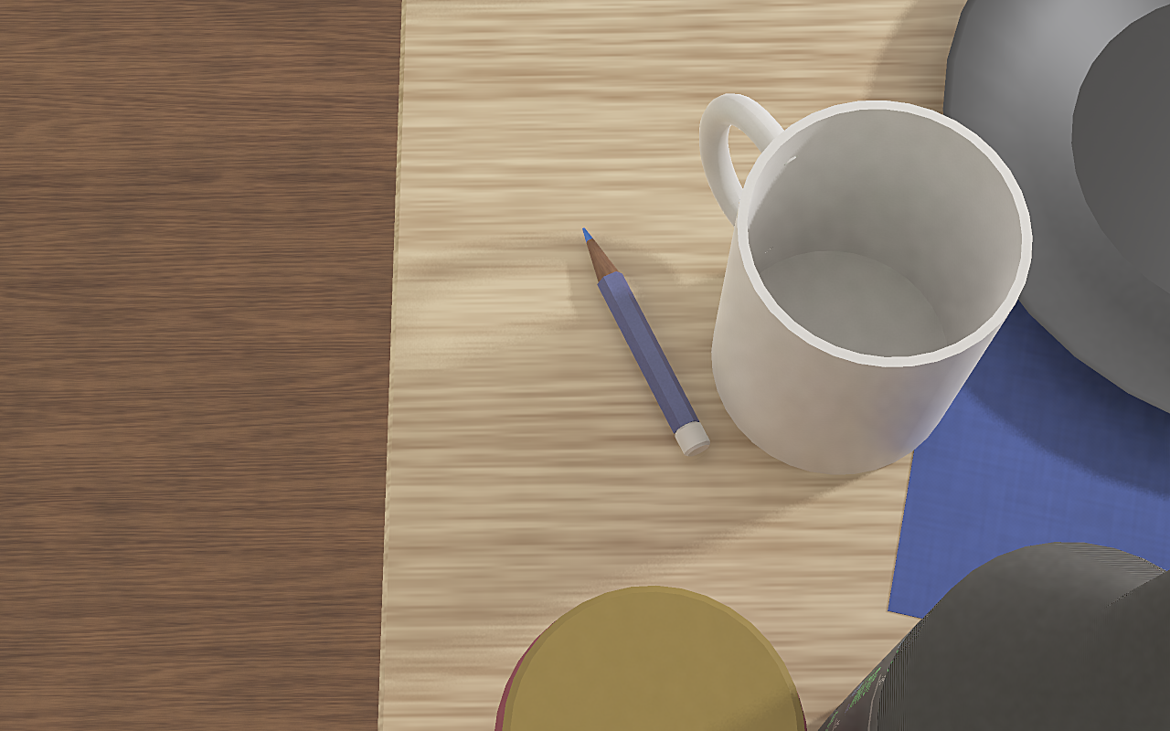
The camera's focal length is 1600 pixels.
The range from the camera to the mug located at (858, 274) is 0.57m.
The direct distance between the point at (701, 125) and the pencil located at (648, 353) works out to 0.08m.
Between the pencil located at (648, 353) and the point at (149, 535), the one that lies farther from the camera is the point at (149, 535).
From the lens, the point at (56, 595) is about 1.49m away.
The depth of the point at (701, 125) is 0.53m.
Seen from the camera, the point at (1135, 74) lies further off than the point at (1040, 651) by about 0.30m.
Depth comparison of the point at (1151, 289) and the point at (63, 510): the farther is the point at (63, 510).
